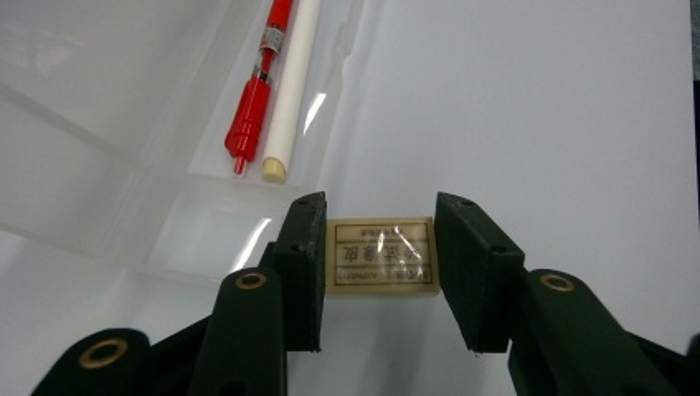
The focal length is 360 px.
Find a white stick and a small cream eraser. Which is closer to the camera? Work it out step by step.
White stick: at (291, 91), depth ≈ 17.8 cm
Small cream eraser: at (380, 254), depth ≈ 9.9 cm
Depths: 9.9 < 17.8
Closer: small cream eraser
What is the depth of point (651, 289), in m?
0.129
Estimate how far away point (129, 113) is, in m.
0.201
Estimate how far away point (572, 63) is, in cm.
17.8
